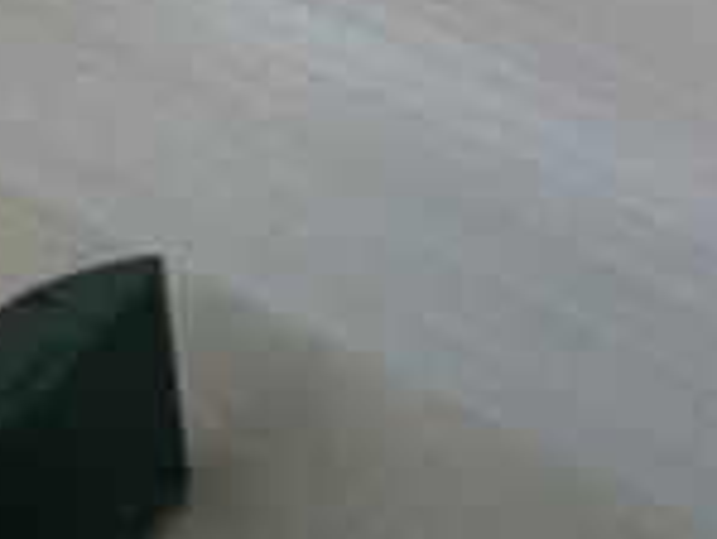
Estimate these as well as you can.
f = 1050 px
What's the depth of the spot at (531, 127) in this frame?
4.5 inches.
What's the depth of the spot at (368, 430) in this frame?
4.0 inches.
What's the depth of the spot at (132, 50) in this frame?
5.0 inches.
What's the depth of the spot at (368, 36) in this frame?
4.9 inches.
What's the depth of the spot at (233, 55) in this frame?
4.9 inches.
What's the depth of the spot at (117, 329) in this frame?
3.1 inches.
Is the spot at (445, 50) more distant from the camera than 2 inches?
Yes.
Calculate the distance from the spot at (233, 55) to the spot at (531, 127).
1.4 inches.
